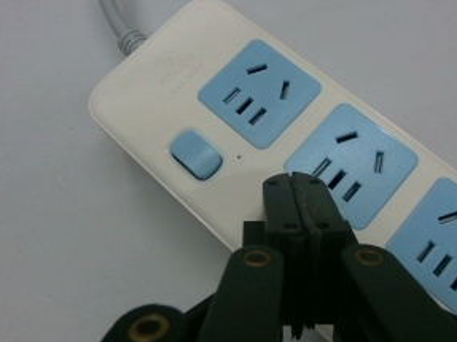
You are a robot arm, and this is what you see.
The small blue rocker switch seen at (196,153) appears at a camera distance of 11.9 centimetres.
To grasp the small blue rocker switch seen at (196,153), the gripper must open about 1.2 centimetres.
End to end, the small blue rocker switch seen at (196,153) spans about 1.8 centimetres.
